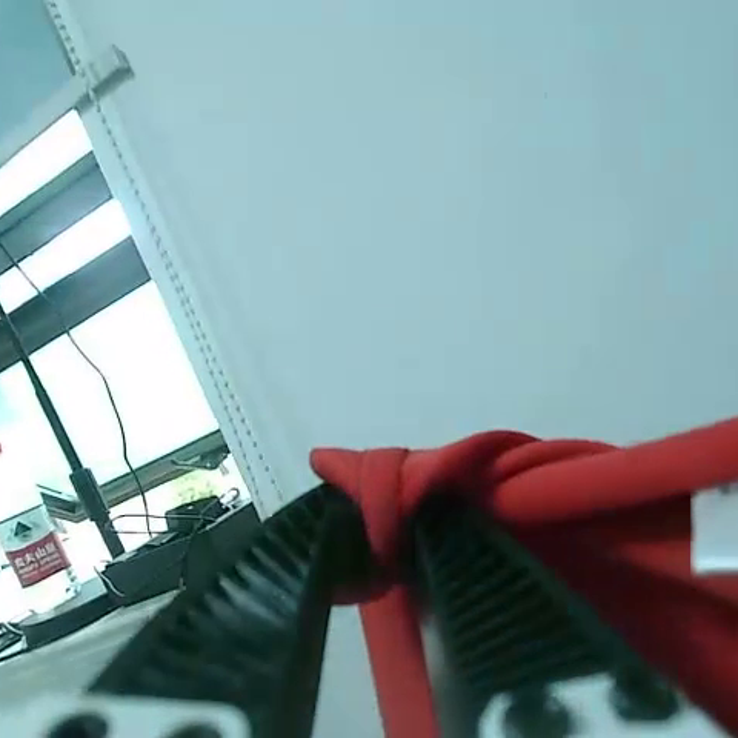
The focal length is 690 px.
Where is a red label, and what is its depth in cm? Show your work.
Location: (39, 560)
Endpoints: (31, 543), (46, 577)
Size in pixels = √((46 - 31)² + (577 - 543)²) = 37 px
Real size ≈ 4.3 cm
Depth = focal length · real size / size in pixels = 690 · 4.3 / 37 = 80.2 cm
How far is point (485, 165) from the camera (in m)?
0.599
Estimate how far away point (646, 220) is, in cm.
56.8
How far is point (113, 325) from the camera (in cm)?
134.3
